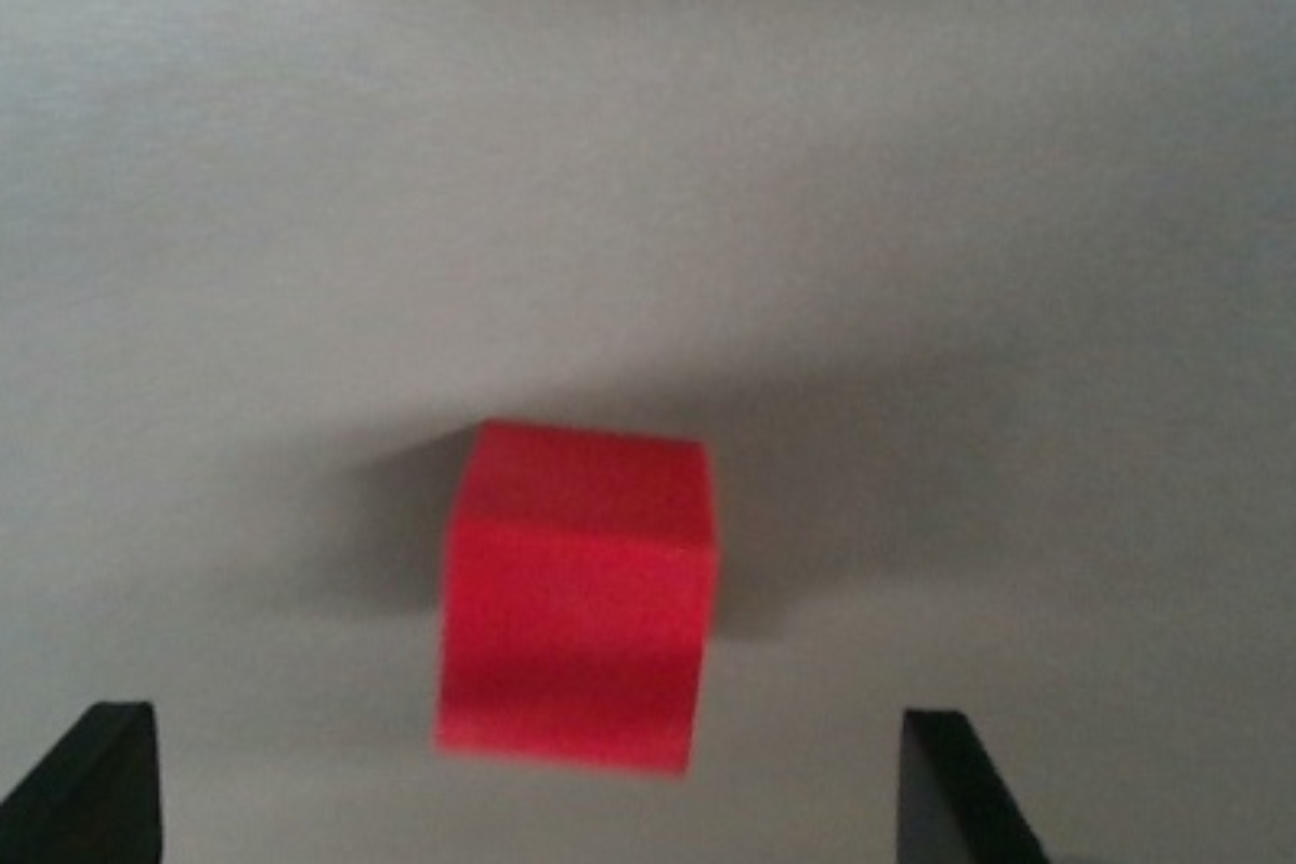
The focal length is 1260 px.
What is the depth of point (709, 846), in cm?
20.8
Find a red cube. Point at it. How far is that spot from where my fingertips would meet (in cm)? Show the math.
Where the fingertips would meet: pixel (531, 788), depth ≈ 16.4 cm
Red cube: pixel (583, 534), depth ≈ 15.9 cm
Ahead = object depth − fingertip depth = 15.9 − 16.4 = -0.5 cm
Right of the fingertips ≈ 0.7 cm
Down from the fingertips ≈ -3.4 cm
Distance = √(ahead² + right² + down²) = √((-0.5)² + 0.7² + (-3.4)²) = 3.5 cm
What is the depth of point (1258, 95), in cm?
17.4
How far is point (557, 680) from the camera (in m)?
0.163
